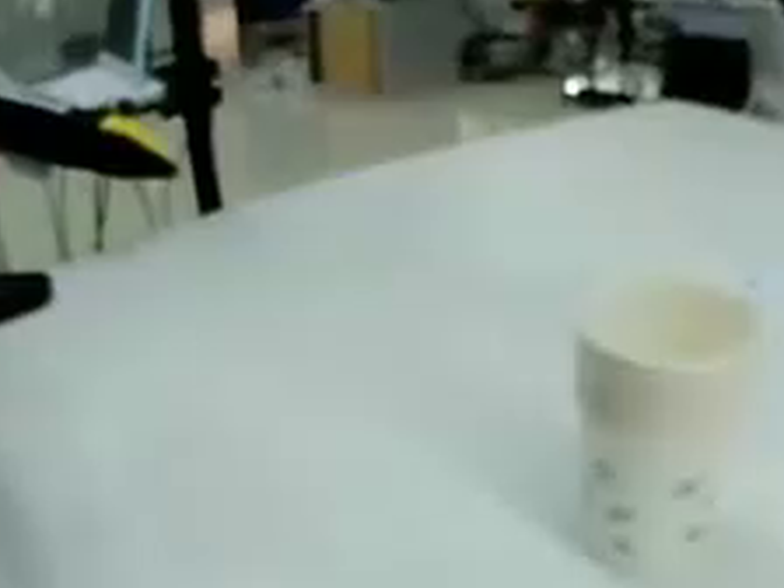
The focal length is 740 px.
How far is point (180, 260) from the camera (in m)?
0.651
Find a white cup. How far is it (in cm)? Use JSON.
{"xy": [638, 414], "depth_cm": 26.8}
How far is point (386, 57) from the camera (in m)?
4.981
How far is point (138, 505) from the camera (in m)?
0.351
